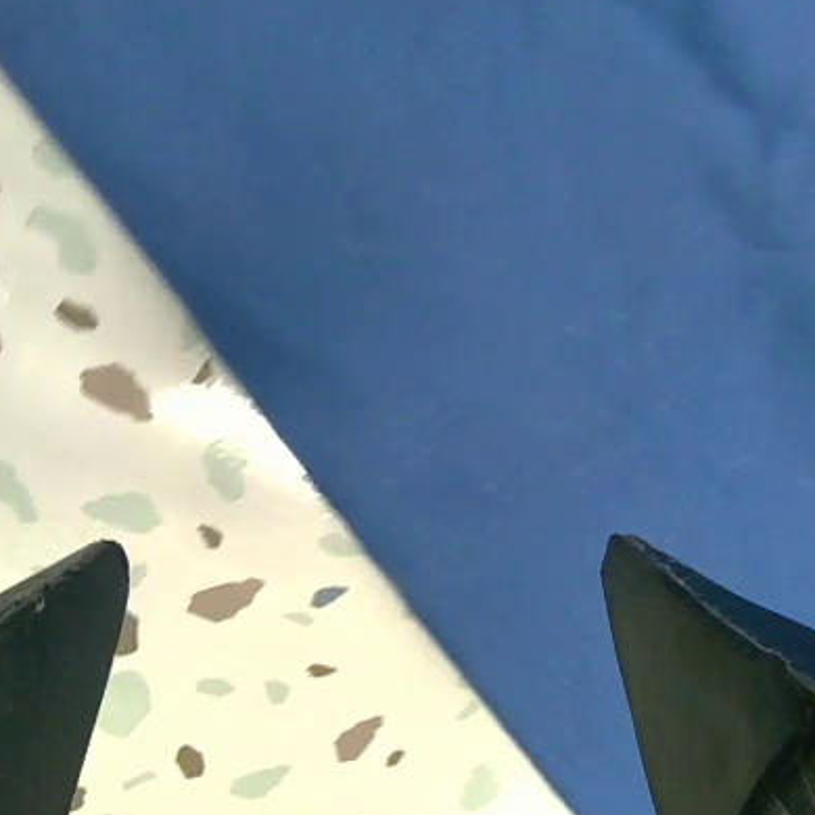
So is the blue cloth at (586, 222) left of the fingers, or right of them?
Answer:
right
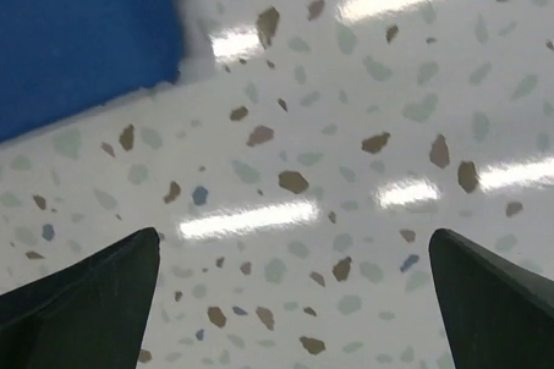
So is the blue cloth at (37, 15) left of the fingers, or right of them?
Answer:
left
